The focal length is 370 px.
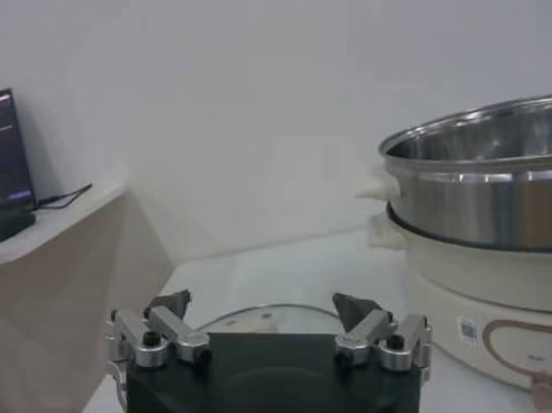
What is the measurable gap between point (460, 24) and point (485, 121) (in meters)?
0.279

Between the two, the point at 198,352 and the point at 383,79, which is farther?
the point at 383,79

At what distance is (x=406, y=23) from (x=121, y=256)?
30.10 inches

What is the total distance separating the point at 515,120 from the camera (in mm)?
486

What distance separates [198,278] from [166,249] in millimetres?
143

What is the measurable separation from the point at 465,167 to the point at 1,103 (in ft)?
2.901

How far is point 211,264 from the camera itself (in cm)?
78.5

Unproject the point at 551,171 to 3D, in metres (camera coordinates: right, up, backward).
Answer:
(0.191, 0.025, -0.270)

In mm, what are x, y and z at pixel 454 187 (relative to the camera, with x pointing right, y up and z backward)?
(146, 15, -315)

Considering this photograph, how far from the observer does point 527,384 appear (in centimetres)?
34.1

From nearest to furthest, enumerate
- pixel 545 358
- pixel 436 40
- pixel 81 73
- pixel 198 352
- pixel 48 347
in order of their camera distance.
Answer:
pixel 198 352
pixel 545 358
pixel 436 40
pixel 81 73
pixel 48 347

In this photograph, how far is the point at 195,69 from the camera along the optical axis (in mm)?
721

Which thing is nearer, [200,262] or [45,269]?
[200,262]

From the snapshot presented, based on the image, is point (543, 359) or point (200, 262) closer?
point (543, 359)

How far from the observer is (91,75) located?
29.12 inches

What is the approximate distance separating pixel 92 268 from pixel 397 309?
2.313ft

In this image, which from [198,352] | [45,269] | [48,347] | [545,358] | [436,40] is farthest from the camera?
[48,347]

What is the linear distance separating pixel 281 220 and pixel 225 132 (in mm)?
218

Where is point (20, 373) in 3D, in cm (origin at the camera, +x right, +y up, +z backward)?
(-72.1, -47.1, -98.2)

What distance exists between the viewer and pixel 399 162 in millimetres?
363

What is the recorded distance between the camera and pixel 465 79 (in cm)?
69.3

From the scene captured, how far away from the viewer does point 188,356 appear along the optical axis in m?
0.154

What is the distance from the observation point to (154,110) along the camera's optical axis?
2.458 ft
